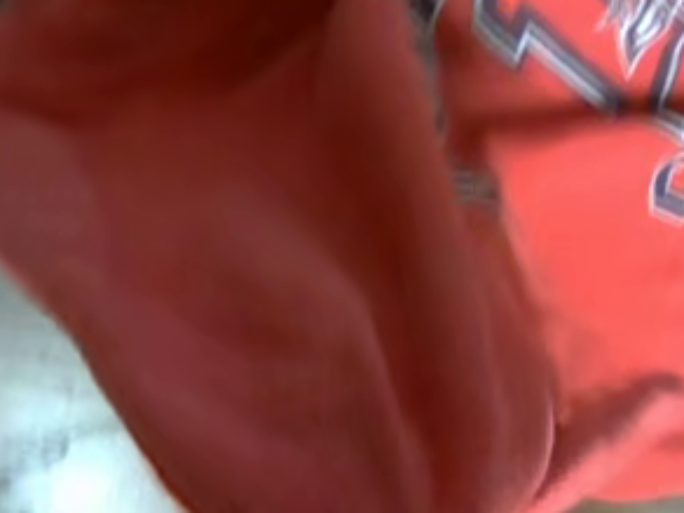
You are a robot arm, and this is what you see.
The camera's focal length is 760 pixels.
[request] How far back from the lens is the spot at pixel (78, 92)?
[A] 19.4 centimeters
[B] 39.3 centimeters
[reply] A
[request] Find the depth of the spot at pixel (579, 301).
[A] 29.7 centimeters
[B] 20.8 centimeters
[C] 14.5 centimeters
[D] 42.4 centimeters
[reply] A
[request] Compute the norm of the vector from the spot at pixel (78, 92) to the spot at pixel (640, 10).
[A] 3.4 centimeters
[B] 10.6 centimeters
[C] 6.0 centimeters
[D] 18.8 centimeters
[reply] D
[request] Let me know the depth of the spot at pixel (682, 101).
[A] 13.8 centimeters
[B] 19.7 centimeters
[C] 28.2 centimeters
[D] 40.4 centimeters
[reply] C
